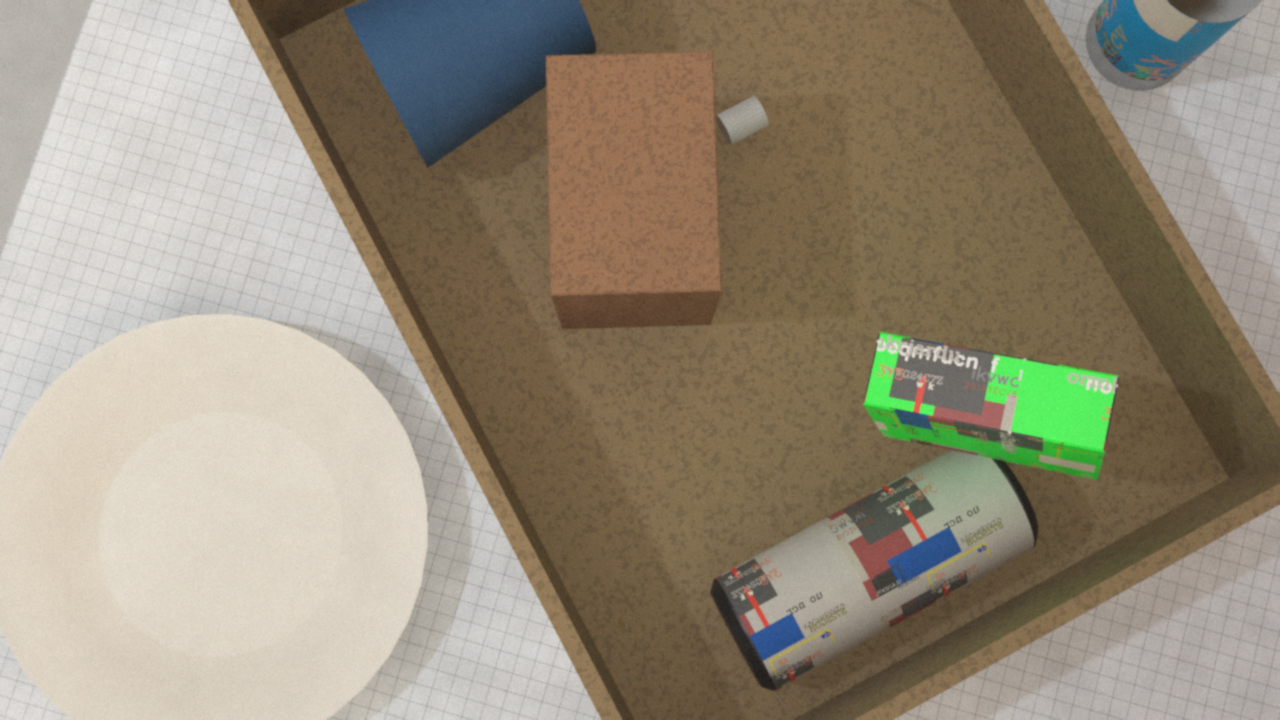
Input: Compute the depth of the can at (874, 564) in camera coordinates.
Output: 22.6 inches
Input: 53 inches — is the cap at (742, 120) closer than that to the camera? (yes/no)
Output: Yes
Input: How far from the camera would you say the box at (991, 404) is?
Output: 20.4 inches
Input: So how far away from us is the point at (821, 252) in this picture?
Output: 25.4 inches
